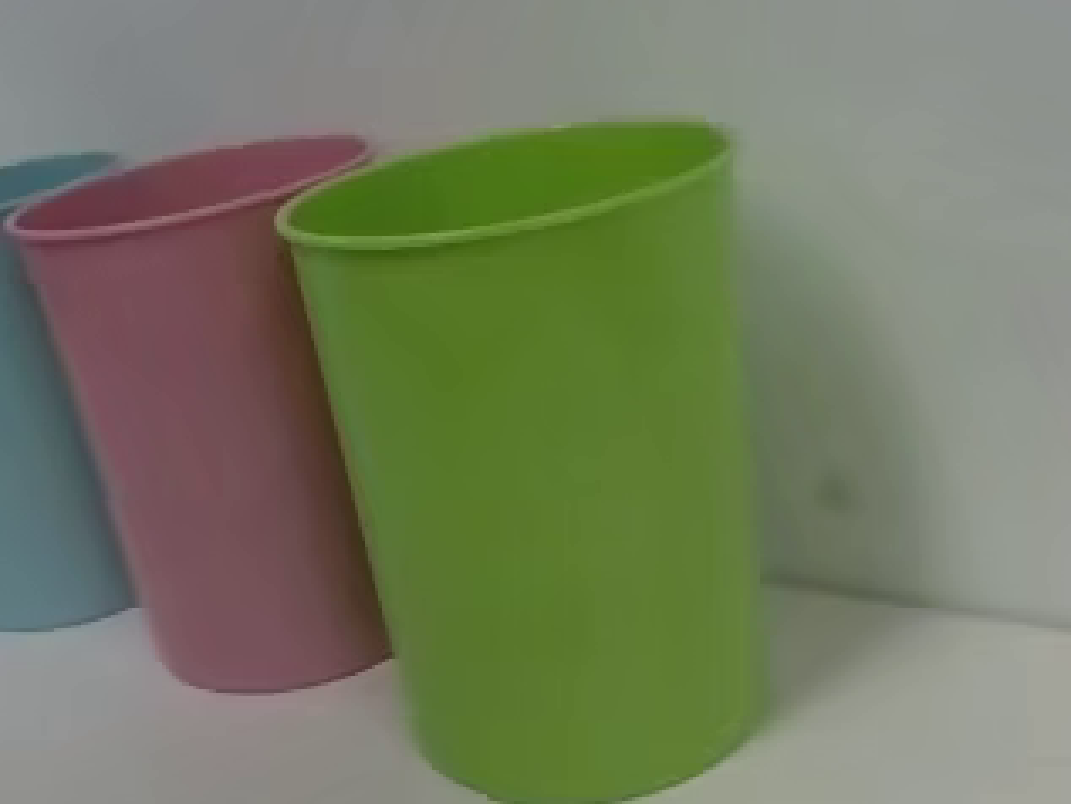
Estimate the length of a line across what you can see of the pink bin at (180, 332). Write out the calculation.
Actual size ≈ 26.1 cm
Edges: (188, 158), (206, 688)
Size in the image = √((206 - 188)² + (688 - 158)²) = 530 px
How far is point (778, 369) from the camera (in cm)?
57.8
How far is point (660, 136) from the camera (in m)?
0.514
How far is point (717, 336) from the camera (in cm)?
44.6
